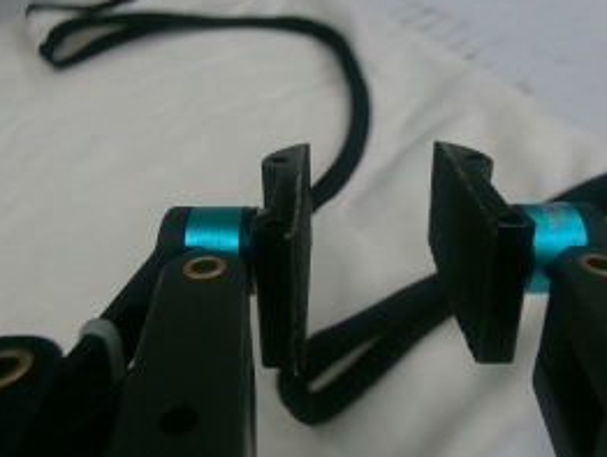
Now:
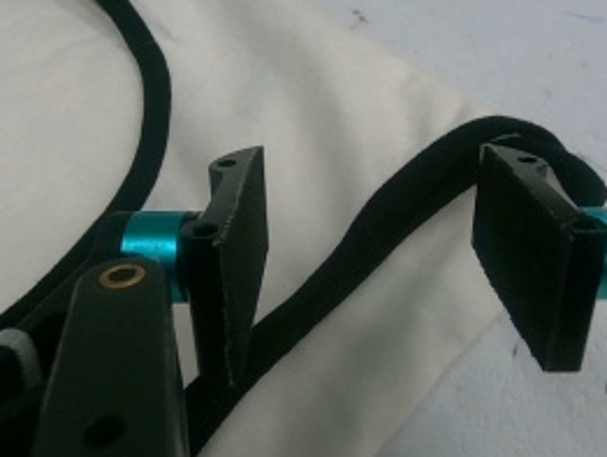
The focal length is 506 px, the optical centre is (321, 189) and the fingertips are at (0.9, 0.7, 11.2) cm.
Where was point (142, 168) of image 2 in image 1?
[323, 187]
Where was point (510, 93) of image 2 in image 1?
out of view
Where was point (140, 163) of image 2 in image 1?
[323, 183]
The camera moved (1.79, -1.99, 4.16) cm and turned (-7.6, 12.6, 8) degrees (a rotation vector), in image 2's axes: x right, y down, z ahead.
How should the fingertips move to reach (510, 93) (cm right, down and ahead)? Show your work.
Match in image 1: out of view, so can't triangulate
Estimated depth ~ 17.1 cm
Right of the camera = (x - centre x) * depth / focal length = (510 - 321) * 17.1 / 506 = 6.4 cm
Down from the camera = (y - centre y) * depth / focal length = (93 - 189) * 17.1 / 506 = -3.2 cm
From the fingertips = (right, down, depth) - fingertips = (6.4, -3.2, 17.1) - (0.9, 0.7, 11.2) = (5.5, -3.9, 5.9) cm
Would the fingertips close on that exact spot? no
